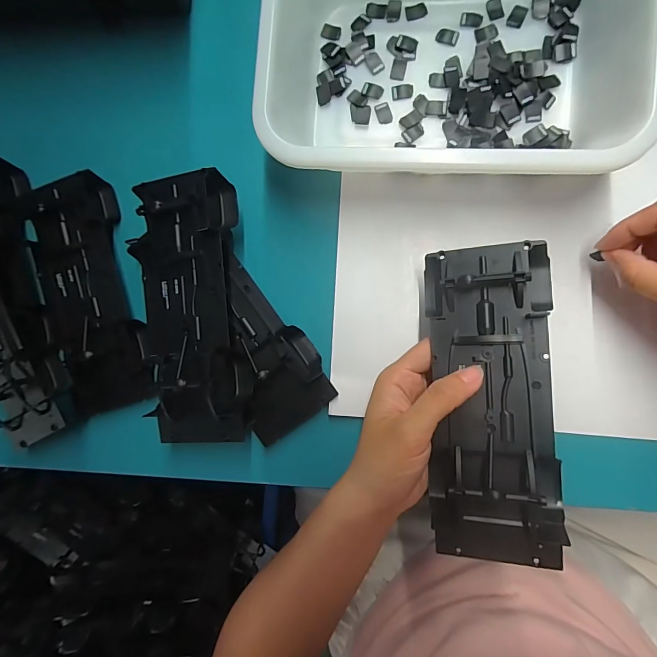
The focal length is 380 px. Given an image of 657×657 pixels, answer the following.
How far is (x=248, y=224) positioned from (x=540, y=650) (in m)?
0.390

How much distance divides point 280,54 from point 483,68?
0.152 m

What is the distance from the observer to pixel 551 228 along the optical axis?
27.7 centimetres

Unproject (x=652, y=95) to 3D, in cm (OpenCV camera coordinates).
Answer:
(18.7, -13.5, 21.4)

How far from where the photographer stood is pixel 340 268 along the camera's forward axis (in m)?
0.301

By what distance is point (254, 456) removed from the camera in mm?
304

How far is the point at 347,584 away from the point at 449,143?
1.098 ft

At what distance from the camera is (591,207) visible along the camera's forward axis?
0.901 ft

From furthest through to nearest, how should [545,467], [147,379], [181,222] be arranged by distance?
[147,379] → [181,222] → [545,467]

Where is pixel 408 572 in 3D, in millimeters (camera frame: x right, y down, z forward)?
(77, 232, 359)

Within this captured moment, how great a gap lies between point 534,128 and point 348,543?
1.074ft

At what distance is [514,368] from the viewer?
0.227 metres

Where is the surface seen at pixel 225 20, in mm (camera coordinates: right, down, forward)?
(-91, -271, 330)

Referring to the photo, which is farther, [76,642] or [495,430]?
[76,642]

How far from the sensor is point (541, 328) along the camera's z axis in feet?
0.734

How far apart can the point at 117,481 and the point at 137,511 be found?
57 mm

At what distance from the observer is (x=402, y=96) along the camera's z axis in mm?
293

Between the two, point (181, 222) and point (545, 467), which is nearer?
point (545, 467)

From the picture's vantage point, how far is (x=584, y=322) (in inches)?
10.63

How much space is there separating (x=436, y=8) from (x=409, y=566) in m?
0.485

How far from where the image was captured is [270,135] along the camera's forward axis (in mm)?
245

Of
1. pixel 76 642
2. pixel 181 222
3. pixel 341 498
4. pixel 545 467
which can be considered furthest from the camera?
pixel 76 642
